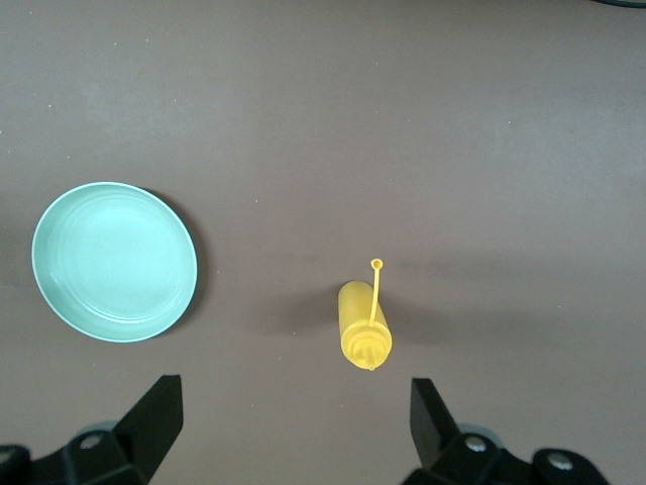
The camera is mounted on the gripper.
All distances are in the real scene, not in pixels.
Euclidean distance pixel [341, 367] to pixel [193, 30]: 44.8cm
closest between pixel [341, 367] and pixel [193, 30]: Pixel [193, 30]
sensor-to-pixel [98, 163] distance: 47.0cm
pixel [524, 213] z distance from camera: 47.9cm
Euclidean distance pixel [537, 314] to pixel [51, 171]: 63.5cm
